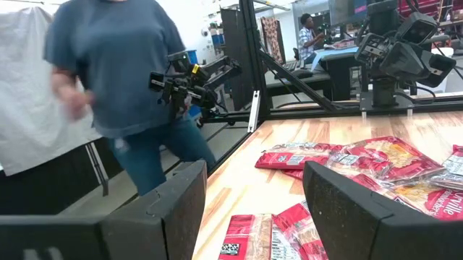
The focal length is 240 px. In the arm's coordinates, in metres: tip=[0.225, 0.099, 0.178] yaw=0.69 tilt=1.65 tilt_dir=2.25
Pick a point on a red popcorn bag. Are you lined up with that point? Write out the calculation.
Red popcorn bag: pixel (414, 166)
Where the gripper would land if lowered vertically: below the image
Error right in the image ≈ 0.252 m
Error up in the image ≈ 0.249 m
Image right, in the arm's axes = (cos(yaw), sin(yaw)) = (cos(0.69), sin(0.69)) = (0.771, 0.637)
Image up, in the arm's axes = (-sin(yaw), cos(yaw)) = (-0.637, 0.771)
Move = error right * image right + error up * image up = 0.252 * (0.771, 0.637) + 0.249 * (-0.637, 0.771) = (0.036, 0.353) m
New position = tip + move = (0.225, 0.099) + (0.036, 0.353) = (0.261, 0.452) m
Length of the move = sqrt(0.036^2 + 0.353^2) = 0.355 m
Lined up (within 0.02 m)? 0.355 >= 0.02, so no
